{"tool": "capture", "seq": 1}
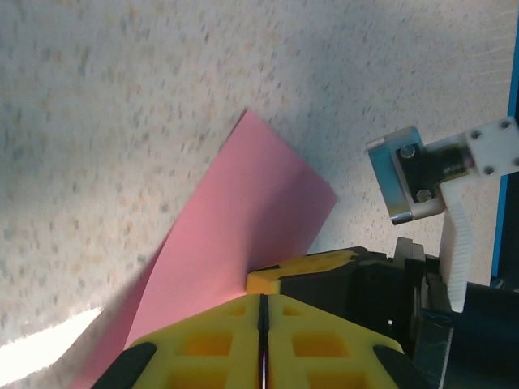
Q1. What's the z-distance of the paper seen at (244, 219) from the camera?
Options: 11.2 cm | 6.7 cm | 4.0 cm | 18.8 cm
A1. 18.8 cm

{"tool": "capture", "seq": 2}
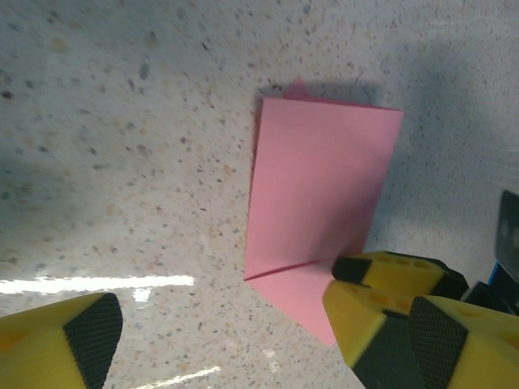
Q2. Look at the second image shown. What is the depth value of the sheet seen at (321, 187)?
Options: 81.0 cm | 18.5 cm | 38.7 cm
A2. 18.5 cm

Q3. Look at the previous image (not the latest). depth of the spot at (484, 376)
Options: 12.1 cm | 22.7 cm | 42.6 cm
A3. 12.1 cm

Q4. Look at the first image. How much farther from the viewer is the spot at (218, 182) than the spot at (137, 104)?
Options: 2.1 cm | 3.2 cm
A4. 3.2 cm

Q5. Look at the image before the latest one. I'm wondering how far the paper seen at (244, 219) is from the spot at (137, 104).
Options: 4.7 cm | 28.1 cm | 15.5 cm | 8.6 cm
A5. 8.6 cm

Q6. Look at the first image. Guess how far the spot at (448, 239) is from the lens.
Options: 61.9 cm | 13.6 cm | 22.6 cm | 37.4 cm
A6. 13.6 cm

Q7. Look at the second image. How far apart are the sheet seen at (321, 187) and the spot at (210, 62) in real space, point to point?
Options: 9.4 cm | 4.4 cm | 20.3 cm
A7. 9.4 cm

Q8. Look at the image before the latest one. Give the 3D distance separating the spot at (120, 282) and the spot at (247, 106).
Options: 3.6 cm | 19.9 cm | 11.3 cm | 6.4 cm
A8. 11.3 cm

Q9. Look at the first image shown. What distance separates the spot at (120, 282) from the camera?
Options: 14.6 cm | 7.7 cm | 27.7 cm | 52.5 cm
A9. 14.6 cm

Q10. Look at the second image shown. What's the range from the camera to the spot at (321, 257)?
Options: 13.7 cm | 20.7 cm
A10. 20.7 cm

